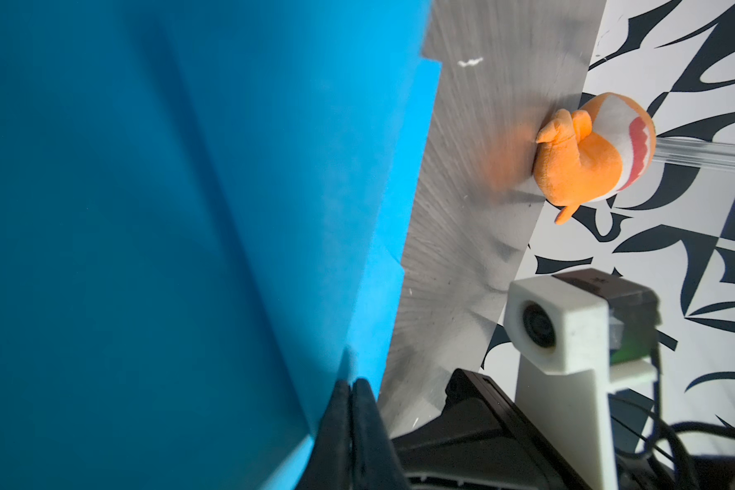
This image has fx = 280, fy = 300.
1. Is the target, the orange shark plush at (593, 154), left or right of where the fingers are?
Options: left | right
right
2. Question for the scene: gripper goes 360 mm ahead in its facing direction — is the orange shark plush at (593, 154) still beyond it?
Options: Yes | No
No
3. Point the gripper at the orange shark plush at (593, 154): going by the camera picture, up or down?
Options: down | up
up
